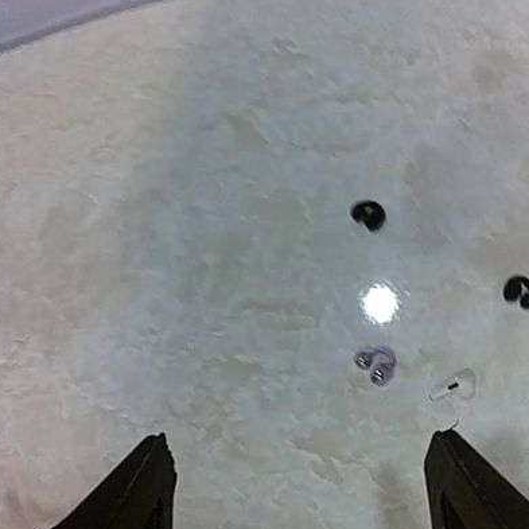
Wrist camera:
Going by the photo, to move the white earbud at (452, 385) to where the black earbud at (368, 216) is, would you go right or left?

left

What vertical direction in the picture is the black earbud at (368, 216) from the white earbud at (452, 385), up or down?

up

